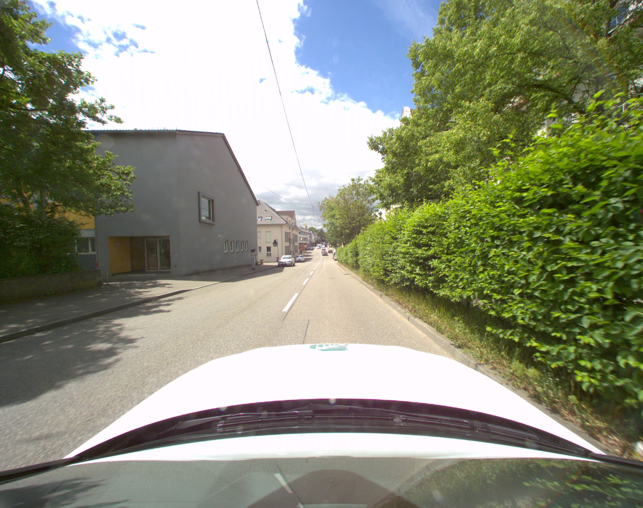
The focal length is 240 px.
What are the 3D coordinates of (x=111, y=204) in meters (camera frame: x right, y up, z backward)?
(-11.87, 2.61, -13.32)

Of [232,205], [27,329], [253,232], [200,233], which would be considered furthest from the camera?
[253,232]

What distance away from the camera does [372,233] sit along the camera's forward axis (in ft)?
31.5

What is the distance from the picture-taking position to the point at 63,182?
807 cm

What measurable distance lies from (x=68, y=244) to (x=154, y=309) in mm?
6086

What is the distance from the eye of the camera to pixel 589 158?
6.13 feet

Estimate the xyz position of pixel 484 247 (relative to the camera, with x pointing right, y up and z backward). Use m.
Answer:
(1.98, 0.07, -3.02)

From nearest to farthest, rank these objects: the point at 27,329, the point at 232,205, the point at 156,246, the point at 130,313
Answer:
the point at 27,329 → the point at 130,313 → the point at 156,246 → the point at 232,205

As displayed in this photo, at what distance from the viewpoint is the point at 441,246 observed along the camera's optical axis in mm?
4049

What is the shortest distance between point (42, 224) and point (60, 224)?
58cm

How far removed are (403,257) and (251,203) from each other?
30.0 metres

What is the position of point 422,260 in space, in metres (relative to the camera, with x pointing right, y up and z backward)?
(2.14, -0.17, -5.34)

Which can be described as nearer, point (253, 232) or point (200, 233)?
point (200, 233)

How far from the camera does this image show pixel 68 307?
23.1 ft

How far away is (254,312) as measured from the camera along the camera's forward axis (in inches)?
253

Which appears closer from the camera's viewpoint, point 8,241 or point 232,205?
point 8,241

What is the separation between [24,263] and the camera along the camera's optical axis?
837 centimetres

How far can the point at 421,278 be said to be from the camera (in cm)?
546

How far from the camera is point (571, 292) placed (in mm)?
1811

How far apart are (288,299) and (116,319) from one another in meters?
4.52

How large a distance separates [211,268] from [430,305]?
19970 mm

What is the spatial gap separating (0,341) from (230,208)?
2242 centimetres
